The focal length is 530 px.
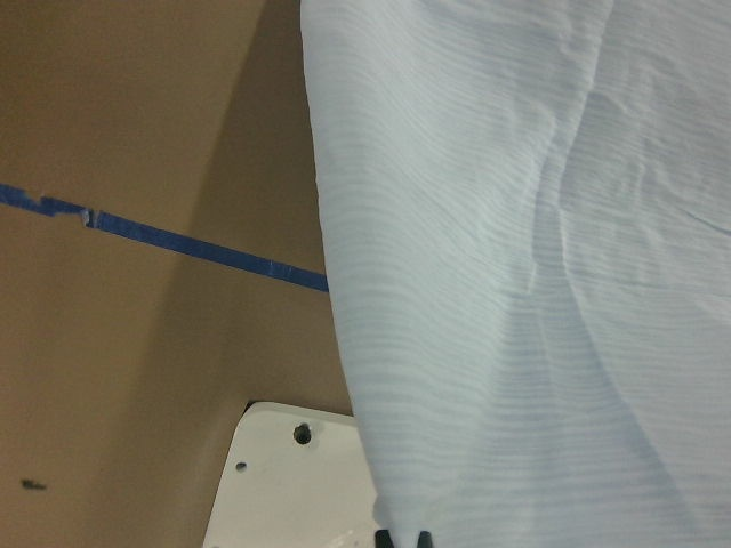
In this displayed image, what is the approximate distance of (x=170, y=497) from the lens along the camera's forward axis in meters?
0.321

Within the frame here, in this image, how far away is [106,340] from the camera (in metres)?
0.295

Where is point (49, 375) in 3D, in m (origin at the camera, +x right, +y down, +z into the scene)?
(-0.174, 0.054, 0.292)

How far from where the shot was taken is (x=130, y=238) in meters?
0.288

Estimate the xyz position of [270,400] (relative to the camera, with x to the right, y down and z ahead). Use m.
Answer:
(-0.058, 0.075, 0.323)

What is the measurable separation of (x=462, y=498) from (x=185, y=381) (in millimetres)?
174

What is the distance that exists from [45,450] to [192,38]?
242mm

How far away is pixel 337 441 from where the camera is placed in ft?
1.089

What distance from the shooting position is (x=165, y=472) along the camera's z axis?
317 mm

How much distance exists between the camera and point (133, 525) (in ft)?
1.047

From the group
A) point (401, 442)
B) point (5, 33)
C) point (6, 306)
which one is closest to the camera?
point (401, 442)

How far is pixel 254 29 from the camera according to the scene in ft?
0.925

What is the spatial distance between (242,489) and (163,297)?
126mm

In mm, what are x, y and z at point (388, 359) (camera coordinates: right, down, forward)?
(9, 31, 203)

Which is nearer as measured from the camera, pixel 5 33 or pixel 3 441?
pixel 5 33

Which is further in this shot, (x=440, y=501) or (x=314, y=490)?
(x=314, y=490)

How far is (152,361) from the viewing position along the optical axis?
303 millimetres

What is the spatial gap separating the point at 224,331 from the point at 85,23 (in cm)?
17.6

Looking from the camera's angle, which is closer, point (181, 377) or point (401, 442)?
point (401, 442)

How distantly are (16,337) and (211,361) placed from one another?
0.102 m

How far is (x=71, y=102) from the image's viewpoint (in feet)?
0.893

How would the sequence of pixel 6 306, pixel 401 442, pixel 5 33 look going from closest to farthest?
pixel 401 442
pixel 5 33
pixel 6 306

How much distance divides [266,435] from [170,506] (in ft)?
0.238
